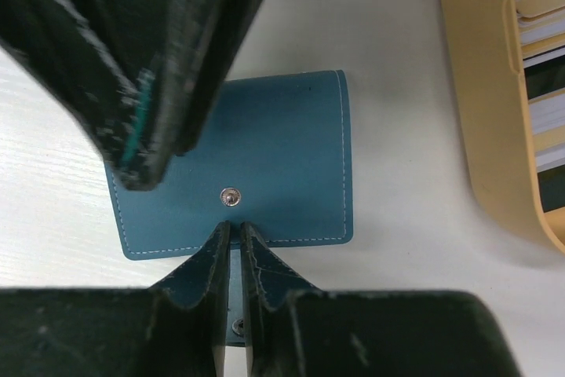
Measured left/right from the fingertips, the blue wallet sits 0.015 m to the right.
